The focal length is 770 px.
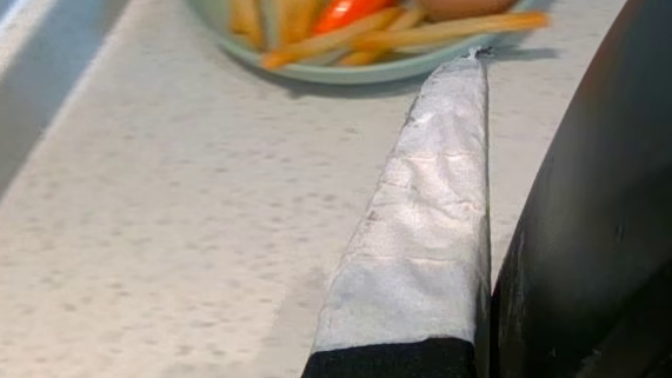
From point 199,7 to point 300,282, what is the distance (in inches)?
6.27

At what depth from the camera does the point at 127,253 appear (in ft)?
1.125

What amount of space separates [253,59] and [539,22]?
13.3 centimetres

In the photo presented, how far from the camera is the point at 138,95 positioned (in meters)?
0.398

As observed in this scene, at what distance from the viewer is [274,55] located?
0.349 m

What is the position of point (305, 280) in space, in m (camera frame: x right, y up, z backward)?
(-0.010, -0.037, -0.320)

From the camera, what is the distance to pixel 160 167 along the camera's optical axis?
368 mm

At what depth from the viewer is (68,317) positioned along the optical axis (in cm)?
32.9

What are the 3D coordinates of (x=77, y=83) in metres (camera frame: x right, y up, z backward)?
(-0.125, 0.054, -0.409)

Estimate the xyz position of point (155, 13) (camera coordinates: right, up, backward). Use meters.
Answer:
(-0.094, 0.095, -0.433)

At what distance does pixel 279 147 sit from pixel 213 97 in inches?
1.93

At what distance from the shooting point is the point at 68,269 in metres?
0.343

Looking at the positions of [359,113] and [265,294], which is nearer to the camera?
[265,294]

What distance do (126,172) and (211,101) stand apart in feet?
0.168

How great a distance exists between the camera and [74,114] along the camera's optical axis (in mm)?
397

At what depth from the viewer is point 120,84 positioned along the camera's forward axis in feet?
1.327

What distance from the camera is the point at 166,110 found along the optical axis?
1.278ft

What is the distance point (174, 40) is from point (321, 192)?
0.435ft

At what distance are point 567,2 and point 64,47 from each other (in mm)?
253
